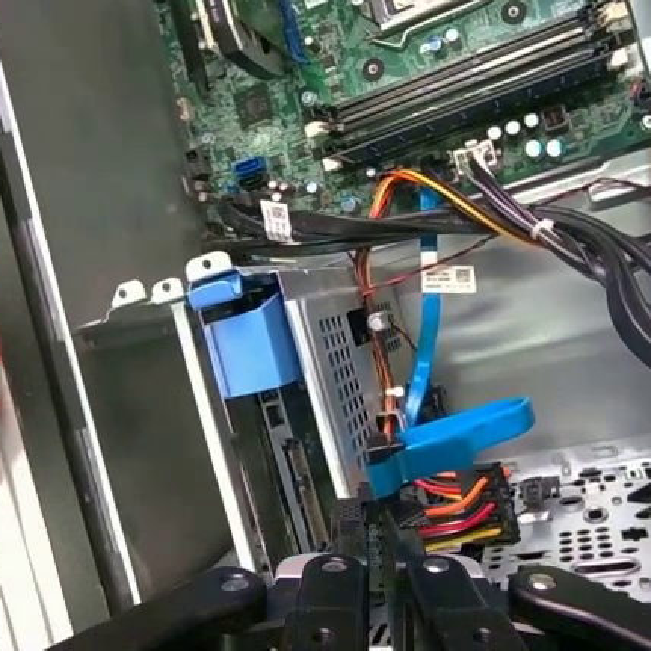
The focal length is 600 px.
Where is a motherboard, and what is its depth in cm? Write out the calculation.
Location: (342, 53)
Endpoints: (171, 70), (645, 70)
Apparent span = 645 − 171 = 474 px
Physical span ≈ 26.0 cm
Distance from the camera = focal length × physical span ÷ apparent span = 600 × 26.0 ÷ 474 = 32.9 cm
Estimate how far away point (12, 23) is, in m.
0.23
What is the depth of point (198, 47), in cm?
34.7
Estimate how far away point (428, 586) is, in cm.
10.5
